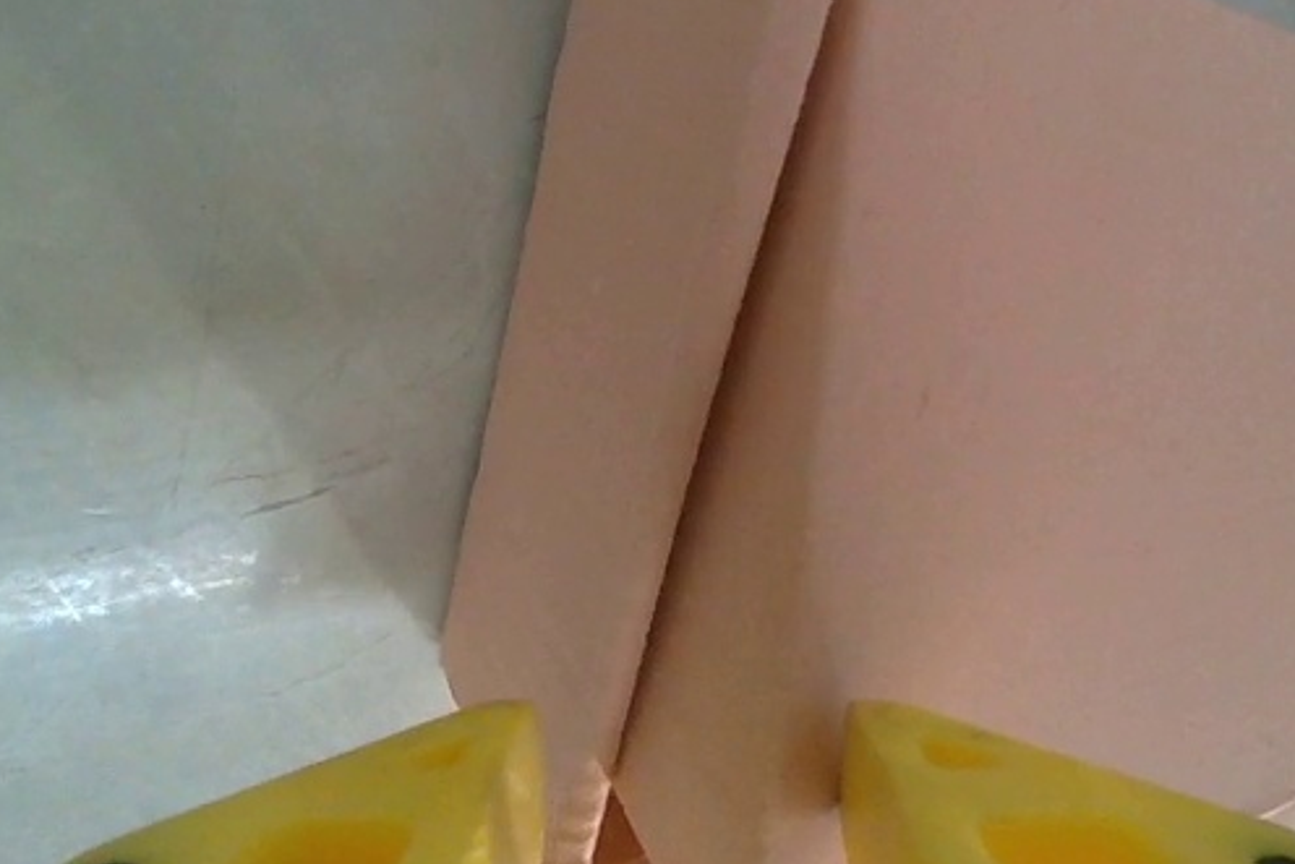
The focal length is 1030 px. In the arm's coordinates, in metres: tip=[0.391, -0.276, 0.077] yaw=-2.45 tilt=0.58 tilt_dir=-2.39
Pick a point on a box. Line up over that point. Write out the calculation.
Box: pixel (998, 314)
Spot straight below the gripper: (693, 756)
Offset right in the picture ≈ 0.031 m
Offset up in the picture ≈ 0.037 m
Picture right, in the arm's axes = (cos(yaw), sin(yaw)) = (cos(-2.45), sin(-2.45)) = (-0.770, -0.638)
Picture up, in the arm's axes = (-sin(yaw), cos(yaw)) = (0.638, -0.770)
Move = offset right · picture right + offset up · picture up = 0.031 · (-0.770, -0.638) + 0.037 · (0.638, -0.770) = (0.000, -0.048) m
Target = tip + move = (0.391, -0.276) + (0.000, -0.048) = (0.391, -0.324) m
Distance to move = √(0.000² + (-0.048)²) = 0.048 m
Already lined up (within 0.02 m)? 0.048 ≥ 0.02, so no
